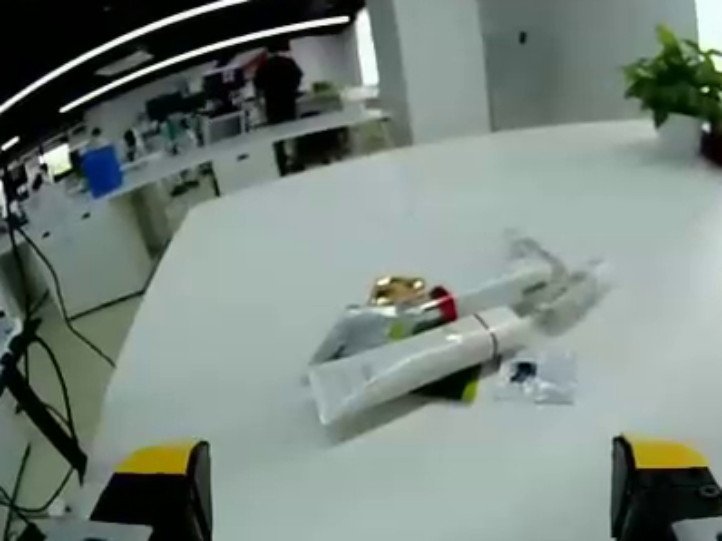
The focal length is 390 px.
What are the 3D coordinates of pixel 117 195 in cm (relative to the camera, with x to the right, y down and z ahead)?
(-165.3, -50.7, 217.3)

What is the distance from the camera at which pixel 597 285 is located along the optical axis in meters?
0.351

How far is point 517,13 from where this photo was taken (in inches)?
101.46

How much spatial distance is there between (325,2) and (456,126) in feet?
12.235

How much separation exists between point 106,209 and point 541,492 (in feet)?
8.762

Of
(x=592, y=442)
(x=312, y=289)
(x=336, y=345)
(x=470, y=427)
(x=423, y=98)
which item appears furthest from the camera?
(x=423, y=98)

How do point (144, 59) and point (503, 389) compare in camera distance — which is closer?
point (503, 389)

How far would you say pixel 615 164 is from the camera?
76.4 cm

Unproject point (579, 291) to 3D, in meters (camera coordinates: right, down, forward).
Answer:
(0.211, 0.019, 0.329)

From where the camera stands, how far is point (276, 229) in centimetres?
72.4

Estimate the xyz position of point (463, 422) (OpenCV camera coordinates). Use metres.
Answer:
(0.076, 0.115, 0.268)

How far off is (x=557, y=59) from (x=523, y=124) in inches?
29.76

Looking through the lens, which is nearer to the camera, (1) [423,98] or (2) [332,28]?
(1) [423,98]

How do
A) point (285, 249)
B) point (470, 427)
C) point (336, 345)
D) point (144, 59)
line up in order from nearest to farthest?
point (470, 427), point (336, 345), point (285, 249), point (144, 59)

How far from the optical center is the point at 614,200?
1.871 ft

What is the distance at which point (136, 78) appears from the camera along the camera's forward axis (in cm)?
446.6

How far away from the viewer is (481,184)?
0.742m

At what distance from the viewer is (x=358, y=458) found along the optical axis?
25.9 centimetres

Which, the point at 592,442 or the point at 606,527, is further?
the point at 592,442

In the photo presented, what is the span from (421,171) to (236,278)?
539 mm

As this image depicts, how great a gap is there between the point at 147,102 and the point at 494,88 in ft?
15.024

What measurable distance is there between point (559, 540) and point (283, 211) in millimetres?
765

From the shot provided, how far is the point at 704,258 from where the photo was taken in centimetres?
36.3
